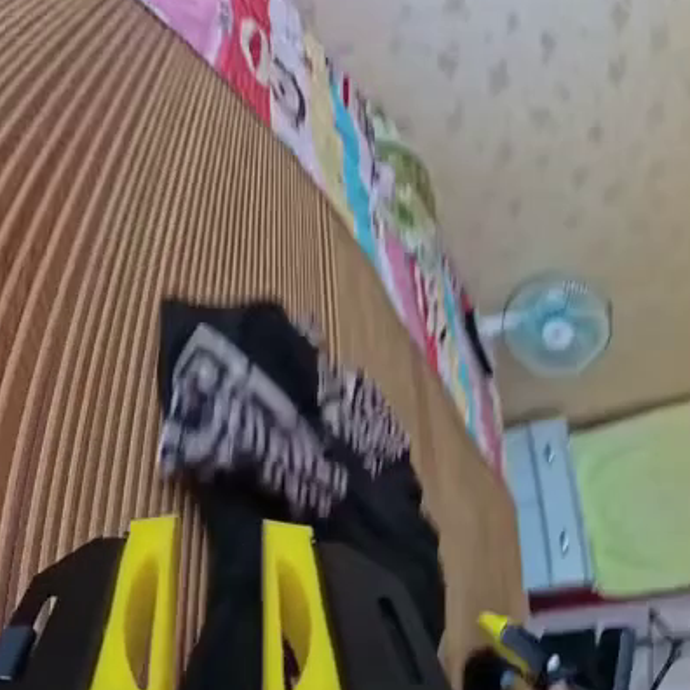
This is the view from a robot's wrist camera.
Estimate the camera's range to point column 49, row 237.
253 mm
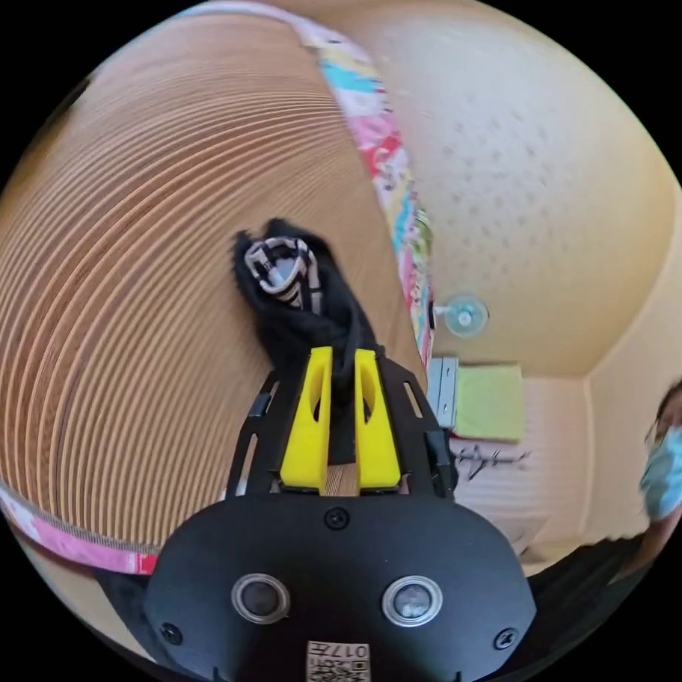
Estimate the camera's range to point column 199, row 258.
160 mm
